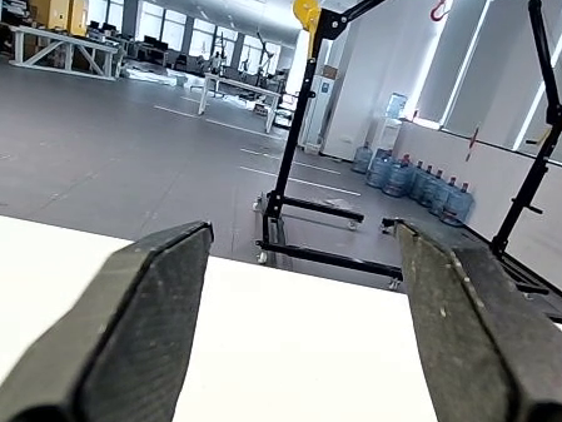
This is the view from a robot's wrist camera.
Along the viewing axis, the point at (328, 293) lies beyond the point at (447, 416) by 39.8 cm.
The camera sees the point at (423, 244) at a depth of 8.0 cm.
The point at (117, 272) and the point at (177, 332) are 2.0 cm apart.
